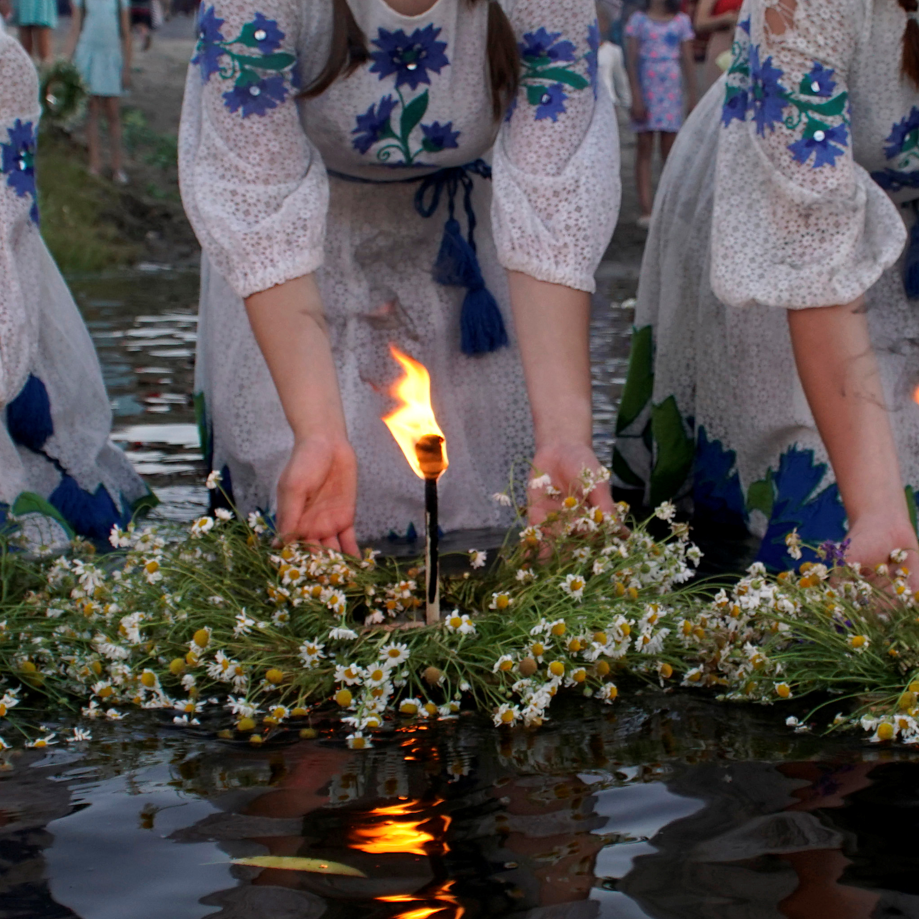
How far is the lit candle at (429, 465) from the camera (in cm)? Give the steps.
Edges: (392, 345), (436, 623)
True size ~ 38.7 cm
Size in pixels = sqrt((436 - 392)**2 + (623 - 345)**2) = 281 px
Focal length ~ 1940 px
Depth = focal length * true size / size in pixels = 1940 * 38.7 / 281 = 267.2 cm
